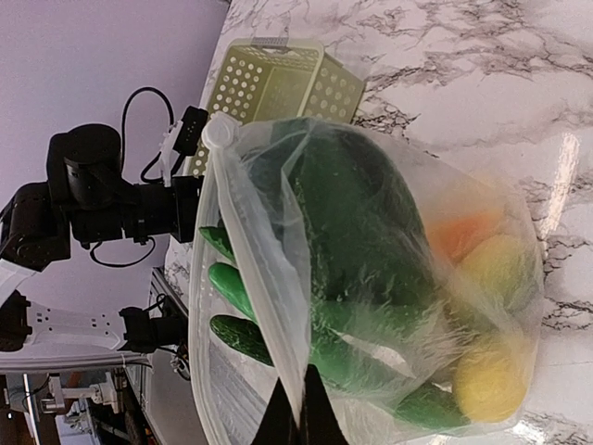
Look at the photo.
Q: Does the spot at 426,14 appear deeper in the image than the spot at 370,66?
A: No
Q: How far away does the spot at 176,44 sit from the point where this was shot?
A: I'd estimate 64.9 centimeters.
Q: Which is more close to camera, the spot at 486,406 or the spot at 52,398?
A: The spot at 486,406 is closer.
Q: between the spot at 515,174 and the spot at 167,394 which is further from camera
A: That's the spot at 167,394.
